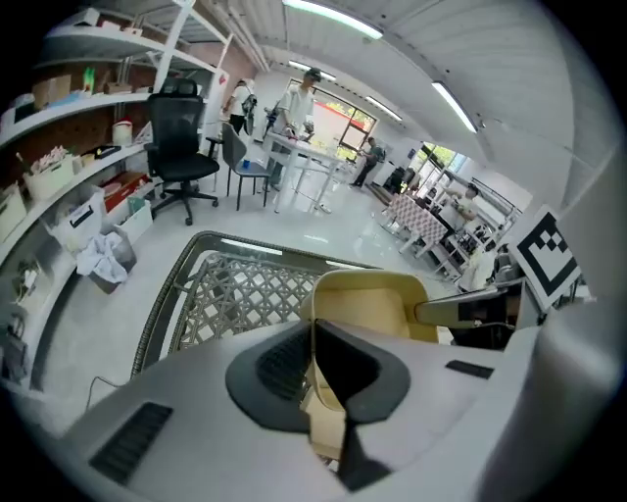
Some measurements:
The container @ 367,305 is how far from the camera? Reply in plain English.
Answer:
The container @ 367,305 lies at roughly 152 mm from the camera.
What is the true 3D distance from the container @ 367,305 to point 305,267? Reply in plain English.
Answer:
Going straight from the container @ 367,305 to point 305,267 covers 244 mm.
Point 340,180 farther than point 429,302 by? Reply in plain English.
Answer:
The difference in camera distance, point 340,180 minus point 429,302, is 3934 mm.
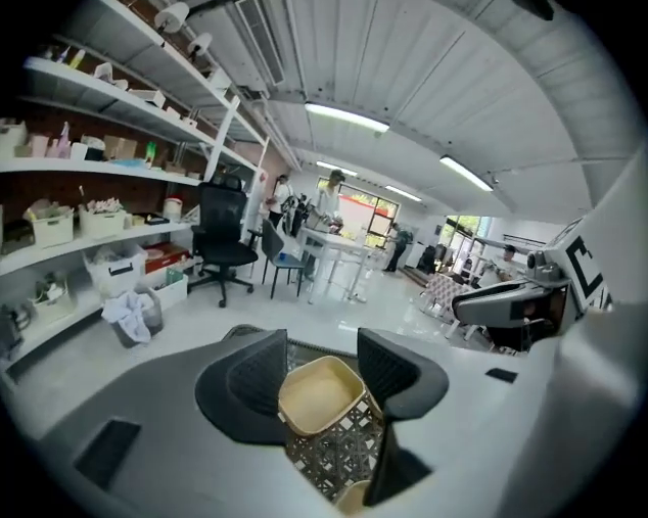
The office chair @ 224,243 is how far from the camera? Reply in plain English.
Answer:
The office chair @ 224,243 lies at roughly 1348 mm from the camera.
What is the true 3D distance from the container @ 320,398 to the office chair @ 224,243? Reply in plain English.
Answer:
Going straight from the container @ 320,398 to the office chair @ 224,243 covers 1525 mm.
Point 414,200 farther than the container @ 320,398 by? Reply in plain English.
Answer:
The difference in camera distance, point 414,200 minus the container @ 320,398, is 4200 mm.
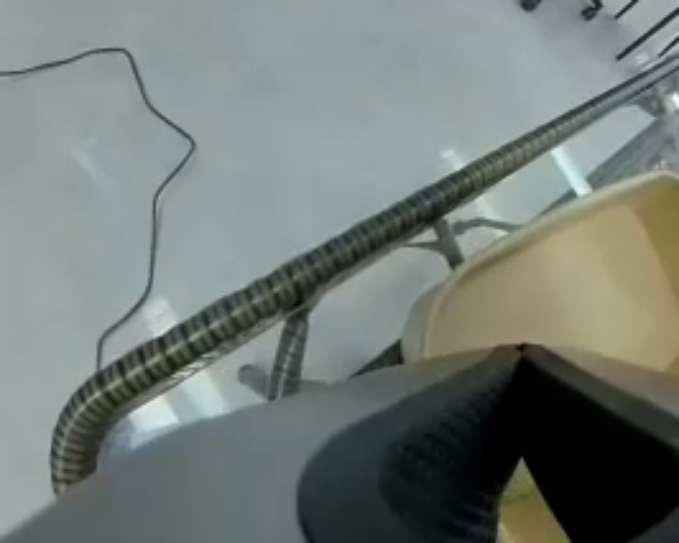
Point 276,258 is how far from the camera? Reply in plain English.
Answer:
Point 276,258 lies at roughly 813 mm from the camera.
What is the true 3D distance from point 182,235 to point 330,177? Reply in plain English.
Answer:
Going straight from point 182,235 to point 330,177 covers 317 mm.
